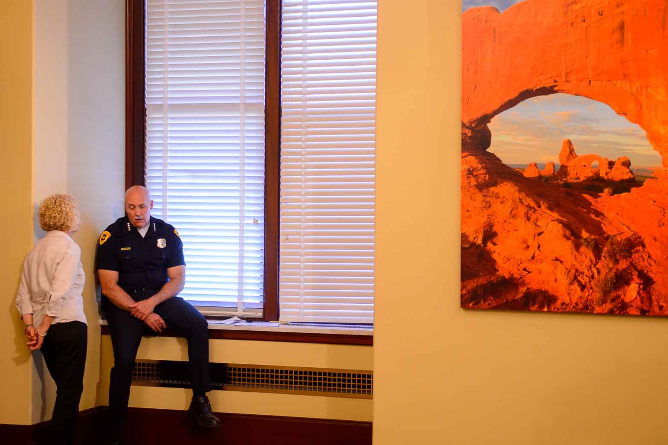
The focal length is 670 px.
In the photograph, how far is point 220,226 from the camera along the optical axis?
4697 mm

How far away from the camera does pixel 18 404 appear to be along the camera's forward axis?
393cm

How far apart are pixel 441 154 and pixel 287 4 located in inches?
70.4

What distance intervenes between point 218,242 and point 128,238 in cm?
65

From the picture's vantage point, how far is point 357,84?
4433mm

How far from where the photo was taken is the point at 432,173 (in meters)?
3.49

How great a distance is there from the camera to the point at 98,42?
14.9 feet

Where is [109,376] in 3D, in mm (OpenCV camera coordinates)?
(-1487, 1023, 4491)

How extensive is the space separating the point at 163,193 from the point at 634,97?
3.08 metres

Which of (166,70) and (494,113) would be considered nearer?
(494,113)

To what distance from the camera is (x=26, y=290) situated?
12.4 ft

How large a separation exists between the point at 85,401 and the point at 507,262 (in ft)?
9.31

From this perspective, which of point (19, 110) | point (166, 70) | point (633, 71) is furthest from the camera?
point (166, 70)

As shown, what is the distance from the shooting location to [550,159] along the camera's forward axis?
333 centimetres

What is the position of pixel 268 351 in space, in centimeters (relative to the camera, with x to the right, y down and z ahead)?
(-42, 83, 432)

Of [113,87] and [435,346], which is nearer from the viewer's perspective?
[435,346]

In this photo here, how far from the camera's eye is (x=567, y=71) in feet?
10.8

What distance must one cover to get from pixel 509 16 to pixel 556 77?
39 cm

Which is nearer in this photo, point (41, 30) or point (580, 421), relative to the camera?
point (580, 421)

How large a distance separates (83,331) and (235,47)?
2136mm

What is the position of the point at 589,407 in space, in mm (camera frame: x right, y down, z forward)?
(1252, 905, 3291)

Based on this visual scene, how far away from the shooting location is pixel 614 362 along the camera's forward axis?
3278mm

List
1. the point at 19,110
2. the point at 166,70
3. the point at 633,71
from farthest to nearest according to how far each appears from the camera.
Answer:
1. the point at 166,70
2. the point at 19,110
3. the point at 633,71
